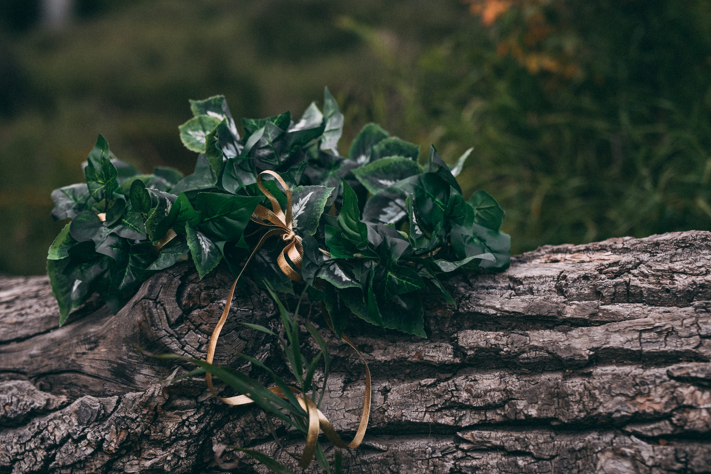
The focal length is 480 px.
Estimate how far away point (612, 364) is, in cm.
24.6
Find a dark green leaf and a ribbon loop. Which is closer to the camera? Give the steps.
Dark green leaf: at (101, 173), depth ≈ 28.7 cm
Ribbon loop: at (297, 260), depth ≈ 25.2 cm
Depths: 25.2 < 28.7
Closer: ribbon loop
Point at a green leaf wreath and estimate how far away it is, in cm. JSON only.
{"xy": [331, 209], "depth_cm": 29.2}
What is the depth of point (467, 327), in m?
0.273
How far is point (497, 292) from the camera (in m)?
0.281
